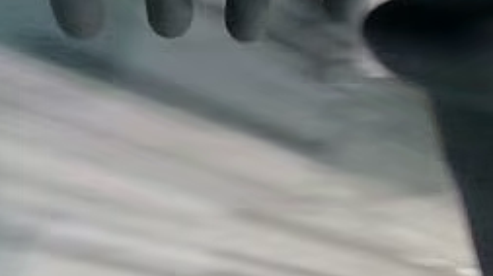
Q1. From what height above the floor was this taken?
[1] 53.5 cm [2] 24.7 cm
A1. 1

